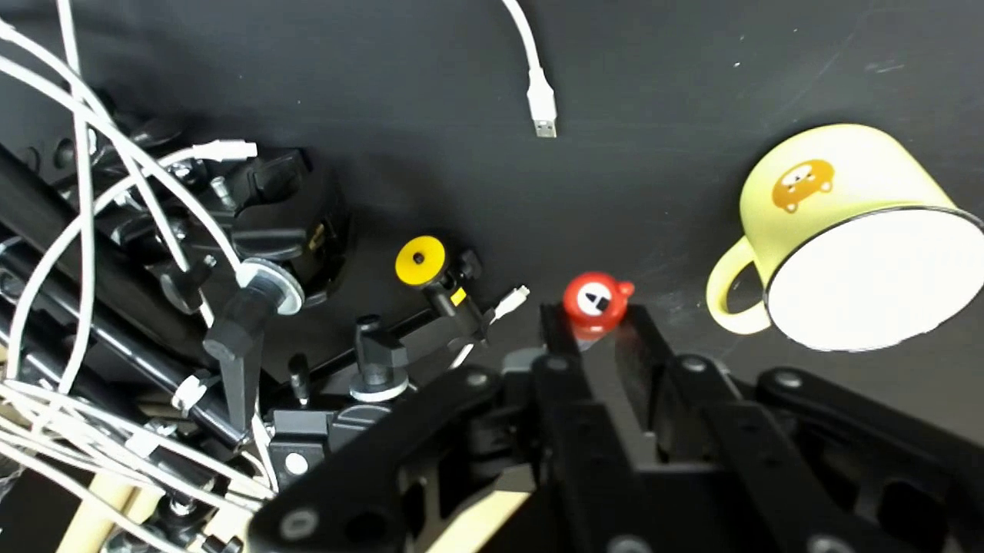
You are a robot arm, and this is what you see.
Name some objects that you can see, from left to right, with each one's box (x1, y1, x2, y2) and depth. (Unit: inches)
1. black clamp: [203, 258, 304, 429]; 10.6 in
2. black clamp: [225, 150, 354, 305]; 11.1 in
3. black clamp: [350, 315, 409, 402]; 12.7 in
4. yellow and black knob: [395, 235, 450, 288]; 13.7 in
5. black clamp: [395, 235, 491, 349]; 13.6 in
6. white USB cable: [502, 0, 557, 138]; 11.7 in
7. yellow enamel mug: [706, 124, 984, 351]; 9.9 in

